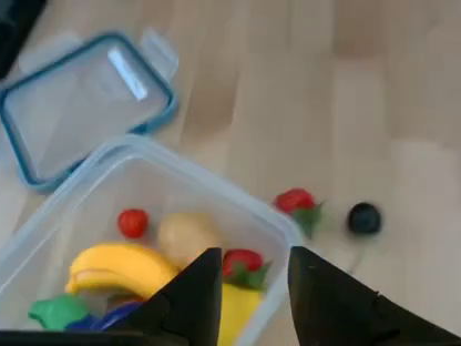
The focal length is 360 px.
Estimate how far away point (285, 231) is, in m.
0.21
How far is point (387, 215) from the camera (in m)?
0.28
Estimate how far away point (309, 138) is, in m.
0.32
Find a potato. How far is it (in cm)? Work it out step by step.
Pixel: (187, 232)
Endpoints: (160, 250), (211, 221)
Size in the image = √((211 − 160)² + (250 − 221)²) = 59 px
Physical size ≈ 4.3 cm
Depth = focal length × physical size / size in the image = 360 × 4.3 / 59 = 26.2 cm
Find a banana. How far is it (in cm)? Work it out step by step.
Pixel: (116, 265)
Endpoints: (120, 288), (124, 243)
Size in the image = √((124 − 120)² + (288 − 243)²) = 45 px
Physical size ≈ 3.2 cm
Depth = focal length × physical size / size in the image = 360 × 3.2 / 45 = 25.6 cm
